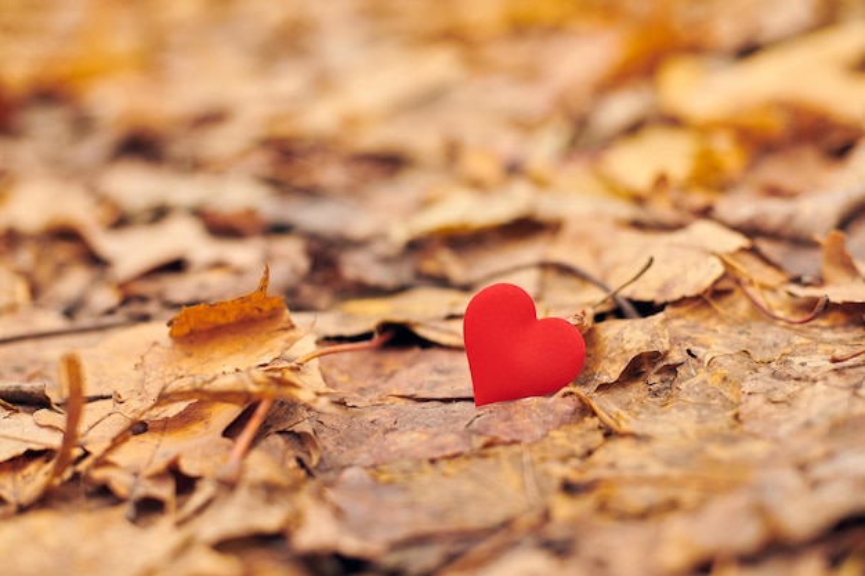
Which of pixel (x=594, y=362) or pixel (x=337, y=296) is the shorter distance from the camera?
Pixel (x=594, y=362)
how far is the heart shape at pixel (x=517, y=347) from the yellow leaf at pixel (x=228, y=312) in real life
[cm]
8.2 centimeters
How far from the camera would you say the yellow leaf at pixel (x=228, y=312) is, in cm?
31.4 centimeters
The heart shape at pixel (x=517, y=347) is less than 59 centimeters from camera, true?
Yes
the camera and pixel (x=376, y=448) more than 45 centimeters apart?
No
